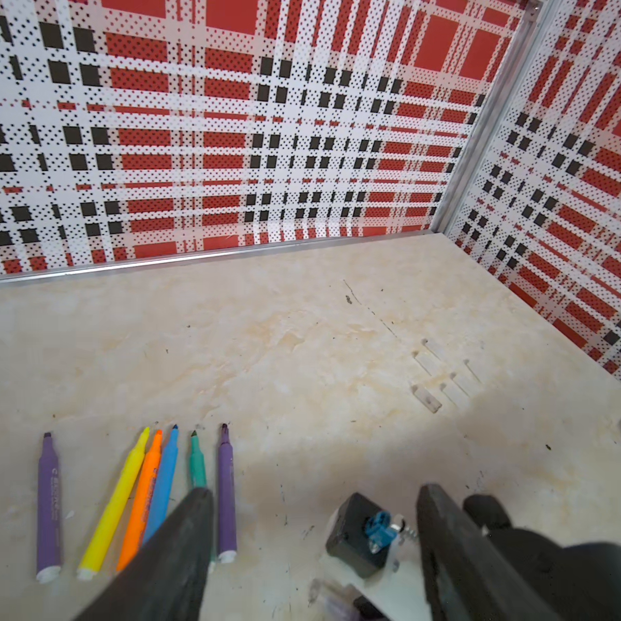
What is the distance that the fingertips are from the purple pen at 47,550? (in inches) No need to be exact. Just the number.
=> 12
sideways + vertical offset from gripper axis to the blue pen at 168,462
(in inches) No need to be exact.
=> 6 to the left, then 8 down
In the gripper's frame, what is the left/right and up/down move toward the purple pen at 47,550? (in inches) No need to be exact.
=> 8 to the left, then 8 down
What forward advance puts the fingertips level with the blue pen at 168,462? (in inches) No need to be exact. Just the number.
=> 7
